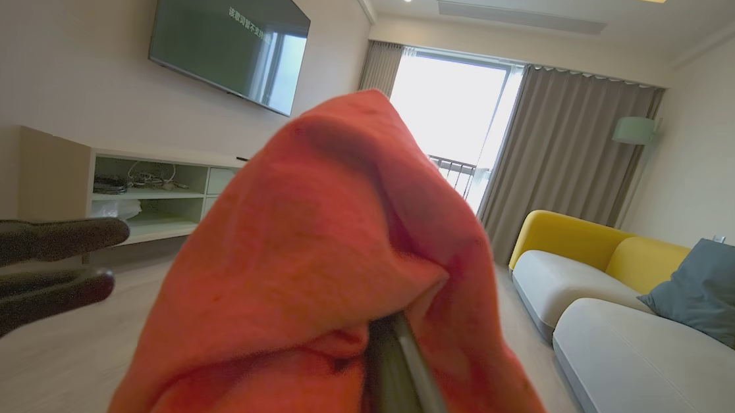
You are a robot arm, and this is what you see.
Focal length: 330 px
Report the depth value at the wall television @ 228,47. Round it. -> Approx. 1.70 meters
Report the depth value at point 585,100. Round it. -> Approx. 3.13 meters
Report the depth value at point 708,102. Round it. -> Approx. 2.32 meters
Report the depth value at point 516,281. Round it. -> Approx. 2.42 meters
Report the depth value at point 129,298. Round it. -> Approx. 1.11 meters
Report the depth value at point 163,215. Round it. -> Approx. 1.47 meters
